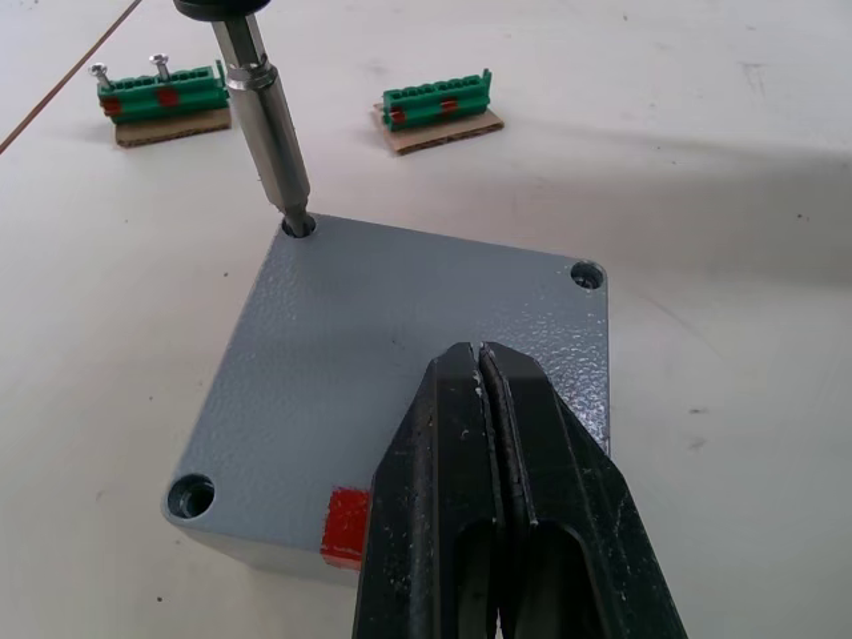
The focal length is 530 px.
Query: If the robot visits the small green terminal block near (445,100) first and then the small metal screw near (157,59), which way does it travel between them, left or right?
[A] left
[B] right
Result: A
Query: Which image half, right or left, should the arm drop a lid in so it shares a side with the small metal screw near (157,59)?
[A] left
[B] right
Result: A
